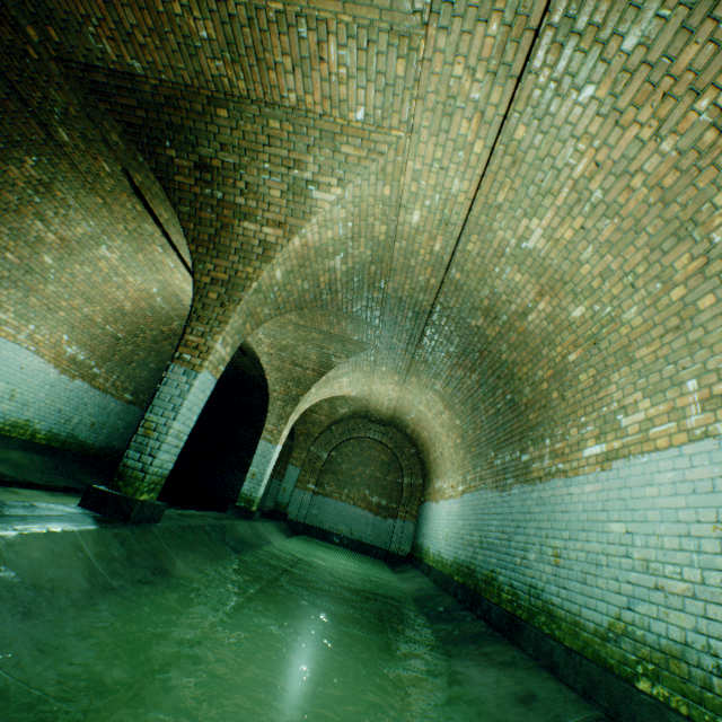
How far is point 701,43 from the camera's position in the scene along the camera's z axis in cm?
227

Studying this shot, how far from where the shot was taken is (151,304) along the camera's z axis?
9109 mm

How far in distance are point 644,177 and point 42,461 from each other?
11320 millimetres

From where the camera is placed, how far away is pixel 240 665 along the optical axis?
270 cm

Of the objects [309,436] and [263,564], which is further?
[309,436]

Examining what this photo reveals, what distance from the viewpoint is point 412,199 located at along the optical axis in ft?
14.1

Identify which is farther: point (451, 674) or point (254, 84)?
point (254, 84)

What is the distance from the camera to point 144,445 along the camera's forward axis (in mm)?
4254

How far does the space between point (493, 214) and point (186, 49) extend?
12.0ft

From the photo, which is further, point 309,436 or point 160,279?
point 309,436

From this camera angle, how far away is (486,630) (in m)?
4.50

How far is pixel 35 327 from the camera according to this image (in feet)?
24.4

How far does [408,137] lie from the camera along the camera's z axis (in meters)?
3.76

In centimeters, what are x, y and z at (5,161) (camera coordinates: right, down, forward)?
(-535, -299, 542)

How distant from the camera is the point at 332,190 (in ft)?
14.3

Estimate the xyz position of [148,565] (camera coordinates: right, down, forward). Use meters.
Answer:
(-2.01, 1.94, 3.42)

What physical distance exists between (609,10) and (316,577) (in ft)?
27.7

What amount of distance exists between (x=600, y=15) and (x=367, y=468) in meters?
13.3

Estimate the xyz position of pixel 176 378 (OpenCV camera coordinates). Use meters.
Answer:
(-2.34, 0.22, 4.58)

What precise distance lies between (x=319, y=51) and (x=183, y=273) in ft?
18.3

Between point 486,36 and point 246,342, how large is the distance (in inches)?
342

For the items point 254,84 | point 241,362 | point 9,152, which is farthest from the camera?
point 241,362

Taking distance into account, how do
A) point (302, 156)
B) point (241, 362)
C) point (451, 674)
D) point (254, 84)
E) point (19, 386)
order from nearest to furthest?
point (451, 674) → point (254, 84) → point (302, 156) → point (19, 386) → point (241, 362)
